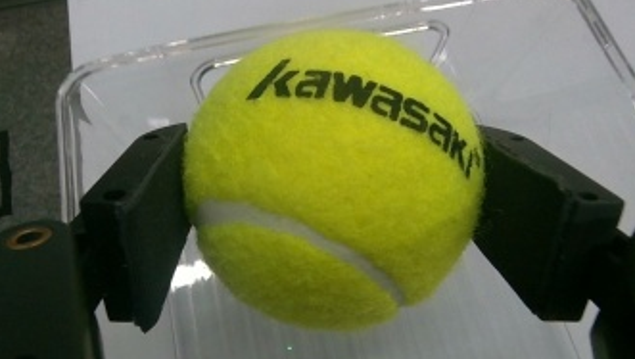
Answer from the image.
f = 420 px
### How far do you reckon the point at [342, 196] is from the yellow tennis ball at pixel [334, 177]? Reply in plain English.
The Euclidean distance from the point at [342, 196] to the yellow tennis ball at pixel [334, 177] measures 0.004 metres.

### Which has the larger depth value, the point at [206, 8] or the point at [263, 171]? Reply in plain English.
When the point at [206, 8] and the point at [263, 171] are compared by camera distance, the farther is the point at [206, 8].

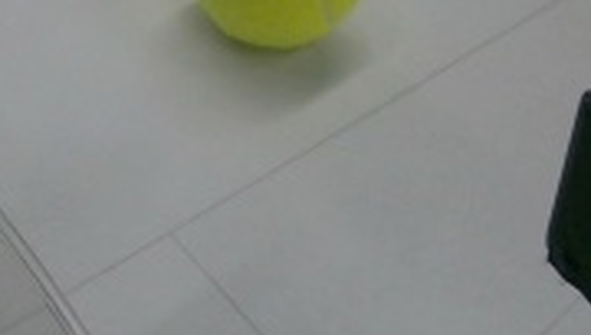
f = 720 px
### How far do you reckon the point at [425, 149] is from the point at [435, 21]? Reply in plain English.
The Euclidean distance from the point at [425, 149] to the point at [435, 21] measures 0.076 metres.

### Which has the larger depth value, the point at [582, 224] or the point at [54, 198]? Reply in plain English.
When the point at [582, 224] and the point at [54, 198] are compared by camera distance, the farther is the point at [54, 198].

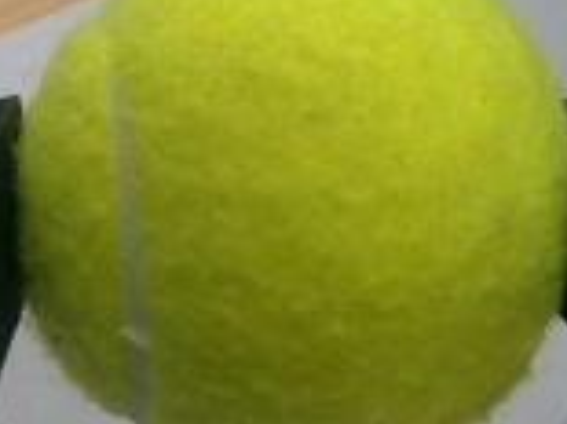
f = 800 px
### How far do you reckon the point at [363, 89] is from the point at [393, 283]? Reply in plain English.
The Euclidean distance from the point at [363, 89] to the point at [393, 283] measures 0.020 metres.

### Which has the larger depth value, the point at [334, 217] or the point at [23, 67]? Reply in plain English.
When the point at [334, 217] and the point at [23, 67] are compared by camera distance, the farther is the point at [23, 67].

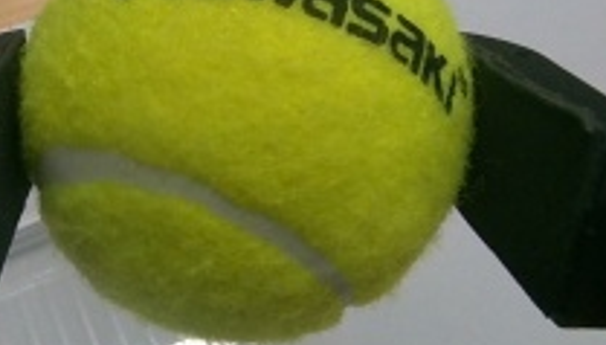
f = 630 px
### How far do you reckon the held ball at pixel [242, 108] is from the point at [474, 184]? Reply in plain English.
The Euclidean distance from the held ball at pixel [242, 108] to the point at [474, 184] measures 0.047 metres.

